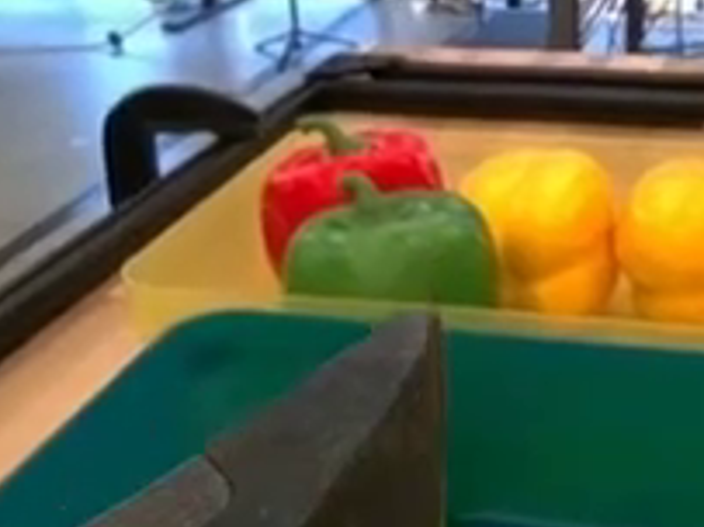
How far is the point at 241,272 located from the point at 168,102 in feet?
0.846

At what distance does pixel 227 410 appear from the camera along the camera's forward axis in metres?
0.402

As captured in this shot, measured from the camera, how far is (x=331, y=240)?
42.1cm

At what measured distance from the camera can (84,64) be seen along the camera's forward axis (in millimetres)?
4452

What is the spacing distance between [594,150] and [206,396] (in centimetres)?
35.8

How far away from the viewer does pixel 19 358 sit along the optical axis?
0.516 meters

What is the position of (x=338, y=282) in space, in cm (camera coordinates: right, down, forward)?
(-0.3, 0.6, 41.4)

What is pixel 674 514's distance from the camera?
36.1 cm

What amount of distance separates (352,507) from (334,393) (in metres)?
0.013

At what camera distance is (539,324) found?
0.373 meters

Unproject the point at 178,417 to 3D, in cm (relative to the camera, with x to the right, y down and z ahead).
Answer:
(-5.3, 4.9, 38.4)

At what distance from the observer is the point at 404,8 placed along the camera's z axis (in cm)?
431.3

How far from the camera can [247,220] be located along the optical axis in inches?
20.67

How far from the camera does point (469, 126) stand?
0.773m

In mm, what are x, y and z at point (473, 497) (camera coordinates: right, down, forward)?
(43, 79, 386)
